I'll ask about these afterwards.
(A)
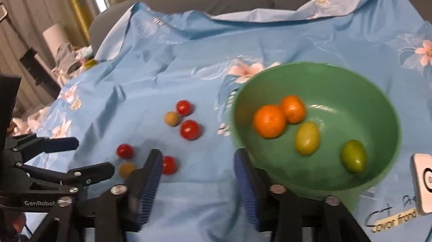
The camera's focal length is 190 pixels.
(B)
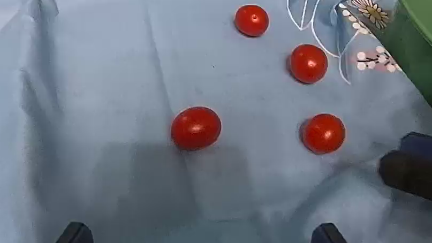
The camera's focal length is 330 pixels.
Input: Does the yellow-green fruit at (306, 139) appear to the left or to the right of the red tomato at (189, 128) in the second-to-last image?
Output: Right
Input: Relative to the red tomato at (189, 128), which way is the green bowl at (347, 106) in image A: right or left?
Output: Right
